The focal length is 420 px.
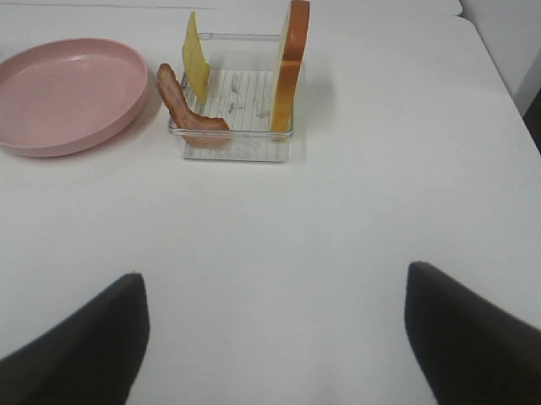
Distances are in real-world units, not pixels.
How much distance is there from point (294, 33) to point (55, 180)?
11.61 inches

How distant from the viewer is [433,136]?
0.501m

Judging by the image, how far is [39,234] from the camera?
1.355 ft

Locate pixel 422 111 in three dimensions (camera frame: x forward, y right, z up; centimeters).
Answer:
(52.9, 18.9, 9.4)

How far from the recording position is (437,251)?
1.315ft

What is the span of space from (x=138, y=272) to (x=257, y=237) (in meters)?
0.114

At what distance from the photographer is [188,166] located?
471 millimetres

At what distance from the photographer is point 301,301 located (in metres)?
0.369

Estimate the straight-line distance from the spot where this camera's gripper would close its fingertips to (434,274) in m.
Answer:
0.044

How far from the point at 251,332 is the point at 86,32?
525 mm

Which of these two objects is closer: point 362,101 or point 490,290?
point 490,290

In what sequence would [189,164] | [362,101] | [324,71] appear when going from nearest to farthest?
1. [189,164]
2. [362,101]
3. [324,71]

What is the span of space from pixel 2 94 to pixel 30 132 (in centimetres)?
8.2

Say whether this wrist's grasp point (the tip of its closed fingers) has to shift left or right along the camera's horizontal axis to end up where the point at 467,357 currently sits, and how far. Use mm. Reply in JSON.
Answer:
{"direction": "right", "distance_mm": 40}

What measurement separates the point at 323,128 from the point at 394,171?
0.100 m

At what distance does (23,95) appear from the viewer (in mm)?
539

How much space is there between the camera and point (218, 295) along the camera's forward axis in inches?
14.66

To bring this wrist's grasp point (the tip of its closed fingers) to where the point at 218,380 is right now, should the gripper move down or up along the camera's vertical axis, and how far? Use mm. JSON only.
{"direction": "down", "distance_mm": 118}

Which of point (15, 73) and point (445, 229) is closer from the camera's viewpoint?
point (445, 229)

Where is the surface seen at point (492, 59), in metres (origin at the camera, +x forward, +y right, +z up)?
(0.607, 0.315, 0.182)

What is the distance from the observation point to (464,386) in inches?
3.53

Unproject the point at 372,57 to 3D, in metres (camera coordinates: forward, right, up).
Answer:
(0.601, 0.144, 0.184)

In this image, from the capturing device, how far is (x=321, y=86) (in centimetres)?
56.1

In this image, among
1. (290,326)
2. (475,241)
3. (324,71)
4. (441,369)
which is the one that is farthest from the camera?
(324,71)

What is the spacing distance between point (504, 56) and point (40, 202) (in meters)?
0.600

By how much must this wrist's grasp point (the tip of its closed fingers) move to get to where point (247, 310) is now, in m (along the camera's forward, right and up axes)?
(0.243, -0.020, -0.075)

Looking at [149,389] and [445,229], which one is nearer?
[149,389]
